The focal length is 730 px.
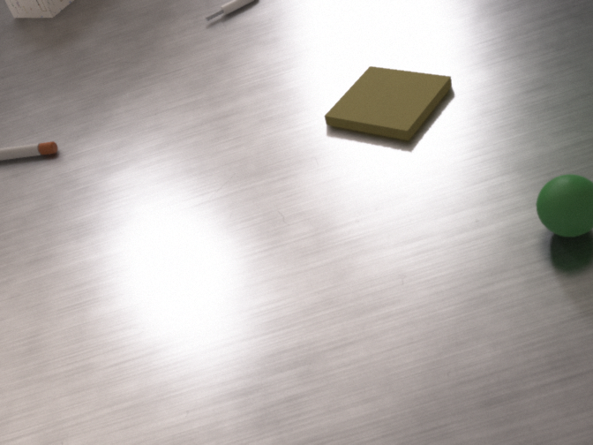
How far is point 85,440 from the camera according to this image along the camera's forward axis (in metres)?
0.350

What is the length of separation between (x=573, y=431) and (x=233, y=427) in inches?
5.75

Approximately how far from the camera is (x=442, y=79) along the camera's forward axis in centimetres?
49.4

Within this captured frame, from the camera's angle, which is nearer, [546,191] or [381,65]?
[546,191]

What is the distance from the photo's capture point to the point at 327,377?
0.346 m

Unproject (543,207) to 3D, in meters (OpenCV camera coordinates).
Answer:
(0.122, -0.008, 0.367)

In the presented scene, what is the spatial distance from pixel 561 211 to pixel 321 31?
0.305 m

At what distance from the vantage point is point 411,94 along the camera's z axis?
1.606 ft

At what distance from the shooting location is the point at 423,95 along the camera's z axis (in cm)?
48.6

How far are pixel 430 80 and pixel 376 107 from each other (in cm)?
4.2

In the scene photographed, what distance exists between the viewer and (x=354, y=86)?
0.513 meters

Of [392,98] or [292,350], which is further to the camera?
[392,98]

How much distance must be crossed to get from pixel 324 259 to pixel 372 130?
0.374ft

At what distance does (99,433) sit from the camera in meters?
0.352

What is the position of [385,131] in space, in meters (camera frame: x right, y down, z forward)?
(0.057, -0.058, 0.473)

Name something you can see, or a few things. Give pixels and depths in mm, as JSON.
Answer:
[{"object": "plug", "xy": [228, 8], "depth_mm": 663}, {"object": "tile", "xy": [388, 101], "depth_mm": 490}, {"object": "ball", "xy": [569, 205], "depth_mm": 357}]

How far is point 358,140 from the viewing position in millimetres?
478
